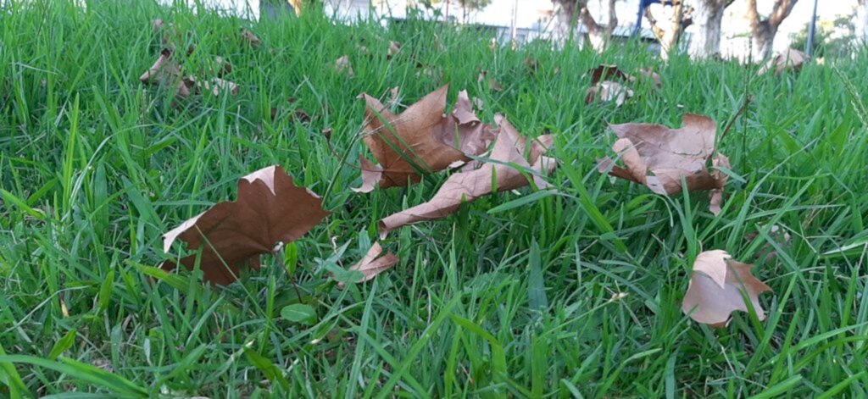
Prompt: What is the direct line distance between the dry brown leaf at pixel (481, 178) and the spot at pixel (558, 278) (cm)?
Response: Approx. 11.0 cm

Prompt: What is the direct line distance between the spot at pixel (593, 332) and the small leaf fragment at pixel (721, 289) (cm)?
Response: Approx. 10.6 cm

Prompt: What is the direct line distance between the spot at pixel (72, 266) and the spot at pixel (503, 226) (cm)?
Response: Approx. 36.5 cm

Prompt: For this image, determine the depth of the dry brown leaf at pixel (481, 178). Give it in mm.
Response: Approx. 837 mm

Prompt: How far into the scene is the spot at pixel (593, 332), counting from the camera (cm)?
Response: Approx. 74.5 cm

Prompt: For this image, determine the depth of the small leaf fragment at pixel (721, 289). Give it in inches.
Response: Approx. 29.3 in

